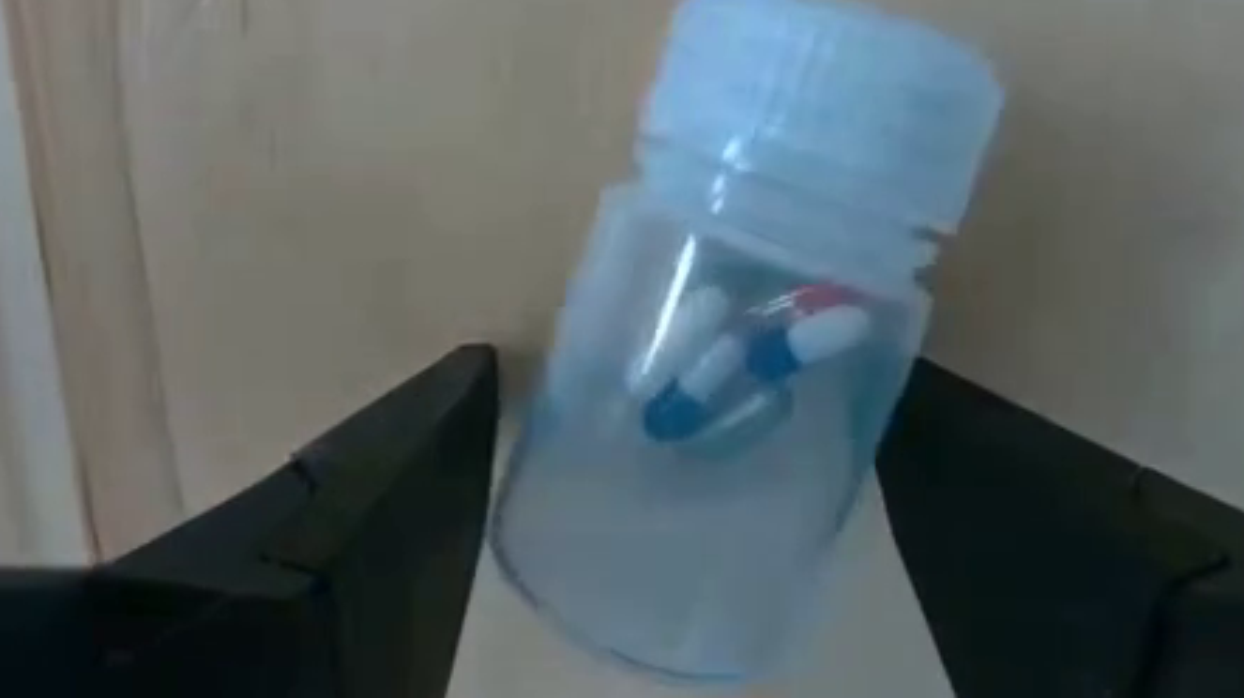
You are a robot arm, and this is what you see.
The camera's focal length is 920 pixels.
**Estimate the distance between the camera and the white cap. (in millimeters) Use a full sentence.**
Looking through the camera, the white cap is about 84 mm away.

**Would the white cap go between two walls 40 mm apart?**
yes

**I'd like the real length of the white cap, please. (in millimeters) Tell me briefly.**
The length of the white cap is about 32 mm.

